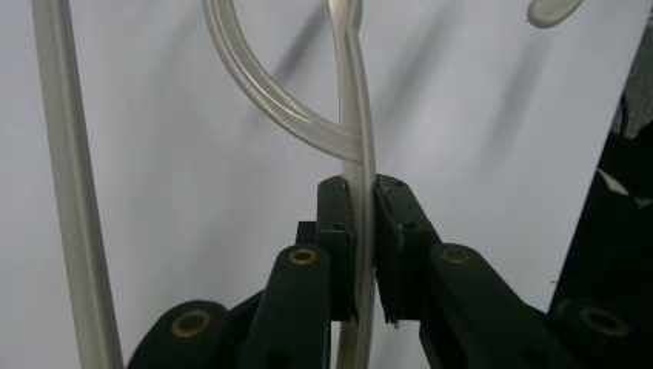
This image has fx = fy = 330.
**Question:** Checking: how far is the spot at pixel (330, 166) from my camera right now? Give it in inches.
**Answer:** Estimated at 6.5 inches.

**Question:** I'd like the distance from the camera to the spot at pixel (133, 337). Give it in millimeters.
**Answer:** I'd say 145 millimeters.

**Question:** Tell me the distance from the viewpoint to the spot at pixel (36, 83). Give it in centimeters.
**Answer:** Close to 18.1 centimeters.

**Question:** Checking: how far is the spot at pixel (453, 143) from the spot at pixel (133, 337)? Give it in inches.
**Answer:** The distance is about 6.8 inches.

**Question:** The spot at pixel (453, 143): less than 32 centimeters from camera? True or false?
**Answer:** True

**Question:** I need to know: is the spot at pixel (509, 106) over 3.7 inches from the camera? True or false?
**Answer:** True

